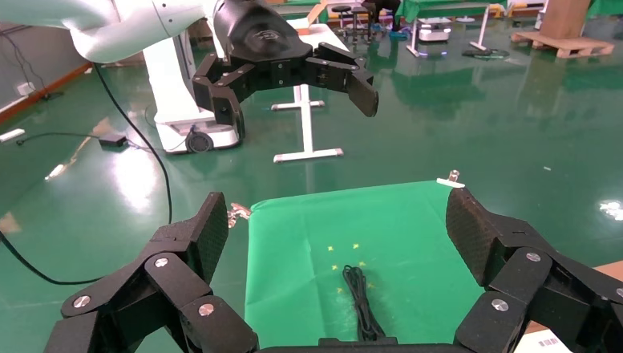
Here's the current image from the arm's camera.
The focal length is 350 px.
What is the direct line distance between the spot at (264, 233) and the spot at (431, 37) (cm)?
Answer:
308.3
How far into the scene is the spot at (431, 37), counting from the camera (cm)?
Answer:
327.5
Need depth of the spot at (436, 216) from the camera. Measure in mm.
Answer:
875
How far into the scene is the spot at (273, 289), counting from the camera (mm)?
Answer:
706
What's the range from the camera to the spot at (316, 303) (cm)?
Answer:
67.1
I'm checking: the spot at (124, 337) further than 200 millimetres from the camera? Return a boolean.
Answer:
False
